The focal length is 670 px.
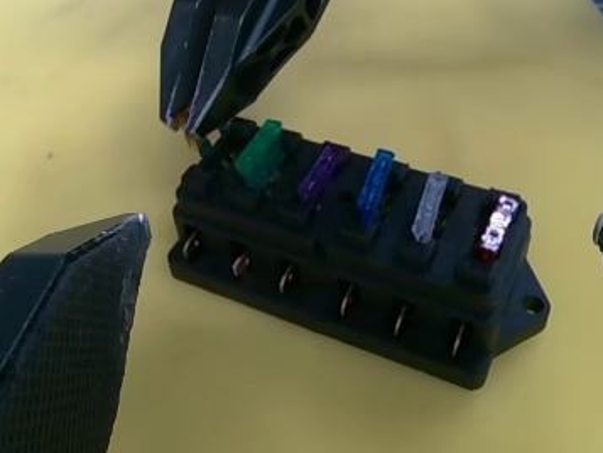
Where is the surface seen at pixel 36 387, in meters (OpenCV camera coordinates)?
(-0.026, 0.016, 0.067)

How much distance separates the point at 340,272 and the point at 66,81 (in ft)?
0.495

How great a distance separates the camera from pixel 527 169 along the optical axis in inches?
8.41

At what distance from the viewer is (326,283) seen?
172 millimetres

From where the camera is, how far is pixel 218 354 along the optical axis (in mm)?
180

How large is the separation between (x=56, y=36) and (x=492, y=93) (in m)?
0.178

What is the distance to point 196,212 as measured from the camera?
0.576 ft

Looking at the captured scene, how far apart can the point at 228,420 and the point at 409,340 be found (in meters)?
0.048

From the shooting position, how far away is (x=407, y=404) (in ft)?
0.548

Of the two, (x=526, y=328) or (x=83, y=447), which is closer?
(x=83, y=447)

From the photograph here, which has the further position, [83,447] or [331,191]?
[331,191]

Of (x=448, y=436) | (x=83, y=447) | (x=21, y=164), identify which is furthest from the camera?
(x=21, y=164)

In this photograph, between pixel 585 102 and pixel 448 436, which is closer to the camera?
pixel 448 436

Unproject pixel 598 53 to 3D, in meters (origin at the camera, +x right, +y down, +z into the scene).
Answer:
(0.115, -0.067, 0.253)

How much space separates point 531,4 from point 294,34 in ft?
0.509

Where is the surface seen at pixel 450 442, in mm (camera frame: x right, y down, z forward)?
(35, 50, 159)

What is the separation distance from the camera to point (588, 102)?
0.234 metres

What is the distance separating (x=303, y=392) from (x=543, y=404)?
5.8 centimetres

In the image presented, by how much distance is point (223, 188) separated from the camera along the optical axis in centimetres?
17.3

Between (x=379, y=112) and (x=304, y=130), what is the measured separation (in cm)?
2.7

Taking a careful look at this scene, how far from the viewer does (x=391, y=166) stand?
171mm

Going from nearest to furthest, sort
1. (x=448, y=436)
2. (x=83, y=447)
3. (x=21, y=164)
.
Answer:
(x=83, y=447) < (x=448, y=436) < (x=21, y=164)

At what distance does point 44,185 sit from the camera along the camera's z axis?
222 millimetres
